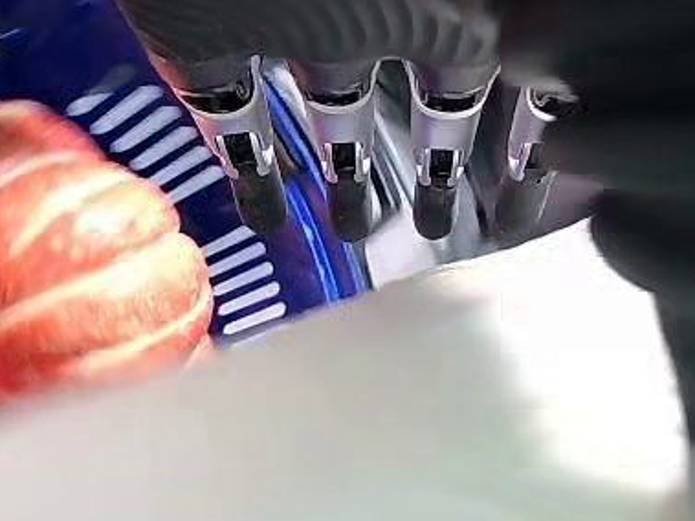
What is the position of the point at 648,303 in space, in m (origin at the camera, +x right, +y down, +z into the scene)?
(0.071, 0.010, 0.132)

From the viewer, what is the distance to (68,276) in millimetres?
310

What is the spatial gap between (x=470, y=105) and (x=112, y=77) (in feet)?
1.06

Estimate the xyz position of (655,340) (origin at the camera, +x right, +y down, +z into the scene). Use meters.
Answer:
(0.072, 0.018, 0.127)

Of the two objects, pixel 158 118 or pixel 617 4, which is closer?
pixel 617 4

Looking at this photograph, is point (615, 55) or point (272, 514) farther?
point (272, 514)

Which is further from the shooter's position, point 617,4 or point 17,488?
point 17,488

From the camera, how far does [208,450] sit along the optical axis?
0.15m

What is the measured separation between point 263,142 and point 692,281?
111mm

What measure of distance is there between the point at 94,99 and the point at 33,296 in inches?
6.08

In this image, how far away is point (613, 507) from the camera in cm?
11.2

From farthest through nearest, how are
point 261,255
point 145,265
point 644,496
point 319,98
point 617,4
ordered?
point 261,255 → point 145,265 → point 319,98 → point 644,496 → point 617,4

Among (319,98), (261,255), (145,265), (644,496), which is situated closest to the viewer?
(644,496)

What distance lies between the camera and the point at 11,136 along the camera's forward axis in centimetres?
33.3

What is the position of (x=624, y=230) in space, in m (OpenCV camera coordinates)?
(0.031, -0.003, 0.064)

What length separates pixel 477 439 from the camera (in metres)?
0.13

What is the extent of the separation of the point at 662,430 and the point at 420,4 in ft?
0.33

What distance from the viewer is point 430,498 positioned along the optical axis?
0.13m

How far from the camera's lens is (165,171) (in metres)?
0.43

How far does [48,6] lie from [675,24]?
371 mm

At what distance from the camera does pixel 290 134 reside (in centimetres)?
40.4

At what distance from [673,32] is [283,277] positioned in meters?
0.38

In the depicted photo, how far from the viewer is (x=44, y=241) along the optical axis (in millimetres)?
308
